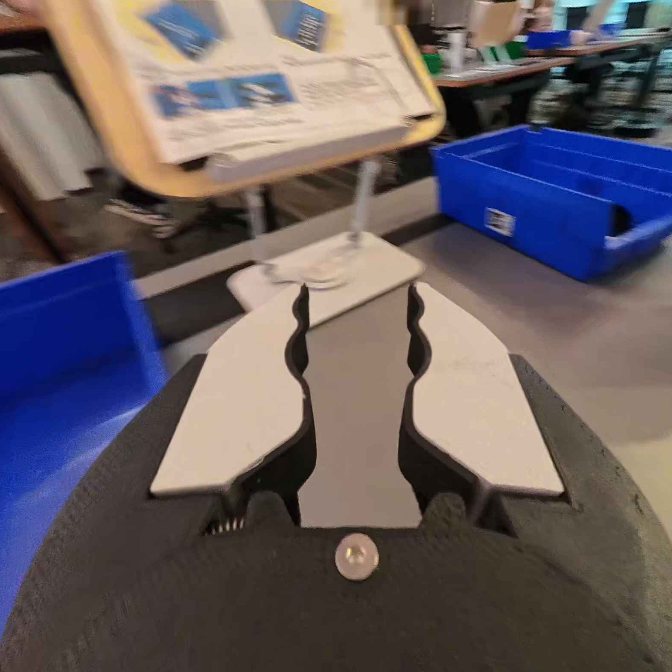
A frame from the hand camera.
Question: Which one is more distant from the lens: the surface at (643, 442) or the surface at (519, 470)? Use a full sentence.
Answer: Between the surface at (643, 442) and the surface at (519, 470), the more distant from the lens is the surface at (643, 442).

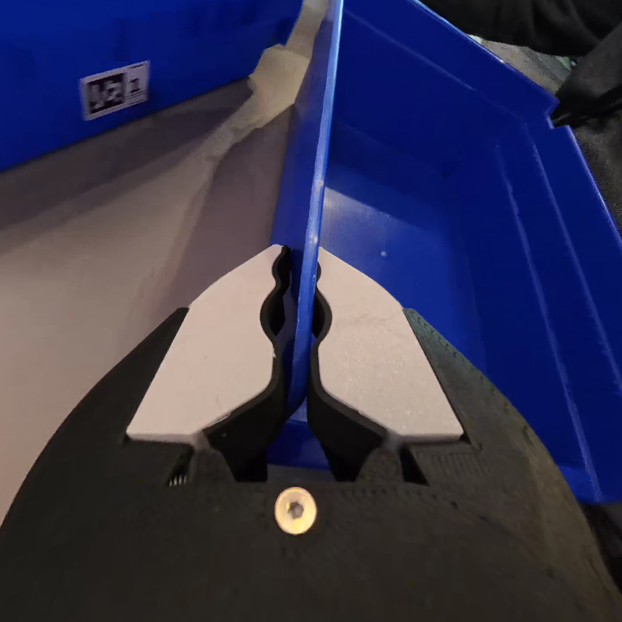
Question: Which one is more distant from the lens: the surface at (130, 121) or the surface at (557, 529)? Use a full sentence.
Answer: Between the surface at (130, 121) and the surface at (557, 529), the more distant from the lens is the surface at (130, 121).

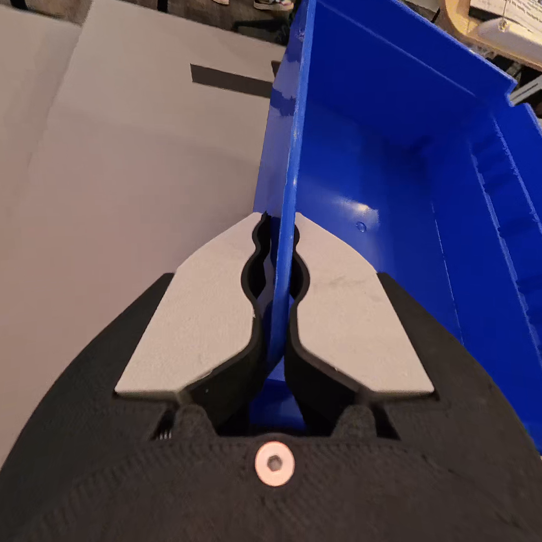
Question: Which one is more distant from the lens: the surface at (356, 365) or the surface at (259, 10)? Use a full sentence.
Answer: Between the surface at (356, 365) and the surface at (259, 10), the more distant from the lens is the surface at (259, 10).

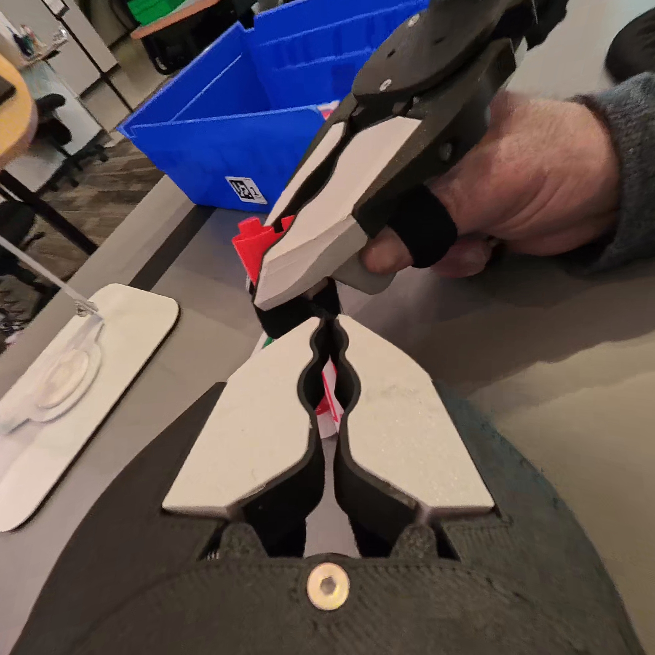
Question: Which one is more distant from the lens: the surface at (426, 616) or the surface at (429, 259)? Use a full sentence.
Answer: Between the surface at (426, 616) and the surface at (429, 259), the more distant from the lens is the surface at (429, 259).

